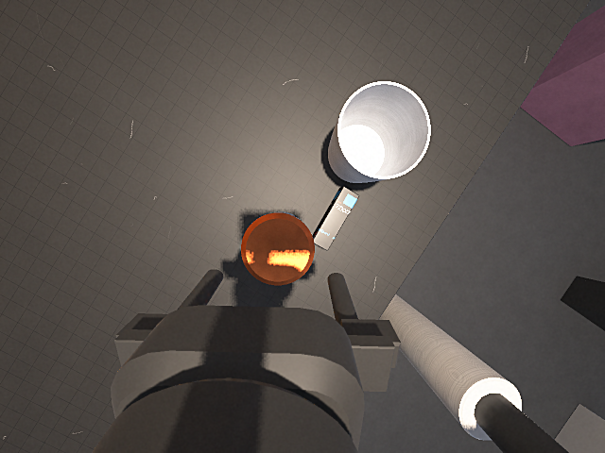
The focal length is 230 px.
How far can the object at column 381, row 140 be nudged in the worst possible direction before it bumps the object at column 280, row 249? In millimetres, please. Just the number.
68
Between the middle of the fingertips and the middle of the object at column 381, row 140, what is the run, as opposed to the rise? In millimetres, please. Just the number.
147
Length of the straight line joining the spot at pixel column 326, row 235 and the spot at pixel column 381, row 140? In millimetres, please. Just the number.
140
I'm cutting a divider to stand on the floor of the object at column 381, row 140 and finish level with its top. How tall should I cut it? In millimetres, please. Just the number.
82
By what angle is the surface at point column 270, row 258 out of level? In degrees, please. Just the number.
0
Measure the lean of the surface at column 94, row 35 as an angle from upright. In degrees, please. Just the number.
90
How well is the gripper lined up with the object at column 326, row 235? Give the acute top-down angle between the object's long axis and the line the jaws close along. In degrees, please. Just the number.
62
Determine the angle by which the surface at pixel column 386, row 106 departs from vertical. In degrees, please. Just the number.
4
